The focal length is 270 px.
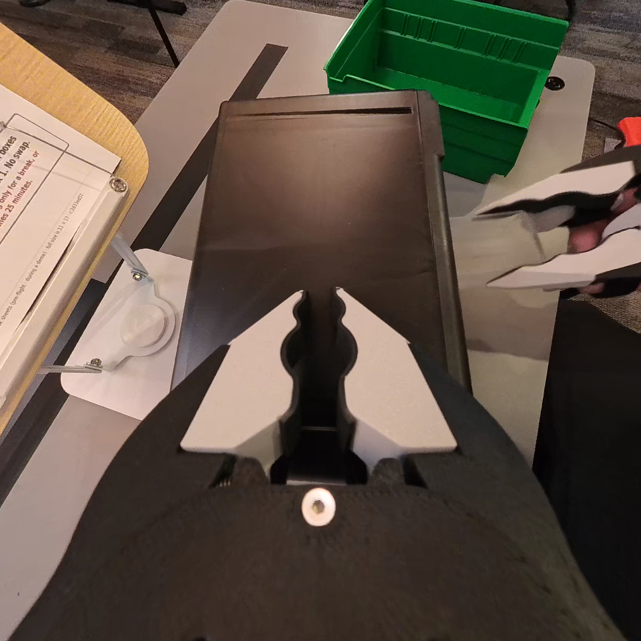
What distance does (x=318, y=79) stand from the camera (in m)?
0.512

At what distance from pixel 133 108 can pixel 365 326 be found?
2.070 meters

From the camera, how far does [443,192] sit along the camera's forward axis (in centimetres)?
17.2

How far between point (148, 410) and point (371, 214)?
1.184 feet

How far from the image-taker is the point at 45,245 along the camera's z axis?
214 millimetres

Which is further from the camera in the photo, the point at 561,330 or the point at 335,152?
the point at 561,330

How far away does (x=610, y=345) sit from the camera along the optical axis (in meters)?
0.369

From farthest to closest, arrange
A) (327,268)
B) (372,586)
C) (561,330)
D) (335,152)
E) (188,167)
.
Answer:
(188,167), (561,330), (335,152), (327,268), (372,586)

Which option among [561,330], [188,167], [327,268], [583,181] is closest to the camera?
[327,268]

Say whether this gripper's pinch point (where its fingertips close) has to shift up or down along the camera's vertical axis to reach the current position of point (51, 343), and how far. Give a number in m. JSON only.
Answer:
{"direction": "down", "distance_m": 0.034}

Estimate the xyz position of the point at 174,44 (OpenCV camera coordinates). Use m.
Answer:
(-0.876, -1.658, 1.616)

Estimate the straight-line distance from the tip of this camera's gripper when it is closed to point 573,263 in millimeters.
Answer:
188

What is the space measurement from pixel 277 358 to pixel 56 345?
46.3 cm

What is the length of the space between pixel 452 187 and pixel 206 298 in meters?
0.434

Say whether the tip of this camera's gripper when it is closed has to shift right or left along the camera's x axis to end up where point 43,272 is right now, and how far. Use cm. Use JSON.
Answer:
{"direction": "left", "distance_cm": 21.8}

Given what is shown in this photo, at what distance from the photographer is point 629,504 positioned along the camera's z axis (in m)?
0.297

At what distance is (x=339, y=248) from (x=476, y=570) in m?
0.147

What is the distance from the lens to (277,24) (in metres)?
0.564

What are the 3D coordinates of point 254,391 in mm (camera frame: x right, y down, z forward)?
(-19, 20, 77)

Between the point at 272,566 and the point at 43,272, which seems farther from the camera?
the point at 43,272

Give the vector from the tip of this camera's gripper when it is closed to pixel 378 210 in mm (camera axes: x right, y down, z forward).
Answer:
(37, -54, 17)

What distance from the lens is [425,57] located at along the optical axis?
0.468 m

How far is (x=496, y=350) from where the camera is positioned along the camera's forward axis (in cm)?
35.1

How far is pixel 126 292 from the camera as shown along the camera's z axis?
1.294ft

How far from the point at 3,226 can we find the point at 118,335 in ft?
0.660

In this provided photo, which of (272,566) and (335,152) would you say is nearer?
(272,566)

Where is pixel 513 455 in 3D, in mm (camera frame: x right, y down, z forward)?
(44, 31, 61)
